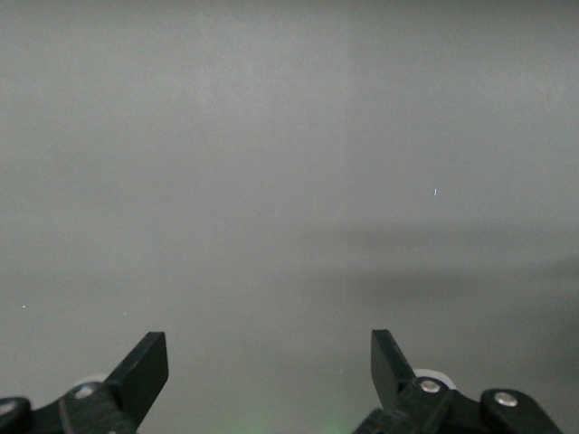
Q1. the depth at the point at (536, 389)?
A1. 58cm

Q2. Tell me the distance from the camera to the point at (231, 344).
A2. 60cm

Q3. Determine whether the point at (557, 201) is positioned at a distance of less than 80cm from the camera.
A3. yes

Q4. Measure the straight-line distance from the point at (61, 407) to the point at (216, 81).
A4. 48cm

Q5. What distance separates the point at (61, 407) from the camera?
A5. 10cm

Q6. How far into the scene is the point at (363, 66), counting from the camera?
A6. 49cm

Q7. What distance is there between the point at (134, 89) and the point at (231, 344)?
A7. 44cm

